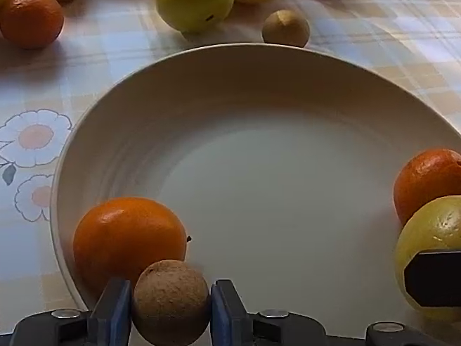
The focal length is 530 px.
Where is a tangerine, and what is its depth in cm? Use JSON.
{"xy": [120, 238], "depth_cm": 17.2}
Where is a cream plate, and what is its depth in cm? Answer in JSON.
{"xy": [276, 152], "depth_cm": 25.2}
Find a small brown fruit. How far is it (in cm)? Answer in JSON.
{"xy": [171, 292], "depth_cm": 13.7}
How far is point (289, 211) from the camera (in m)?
0.229
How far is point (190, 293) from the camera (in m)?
0.138
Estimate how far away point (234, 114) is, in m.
0.265
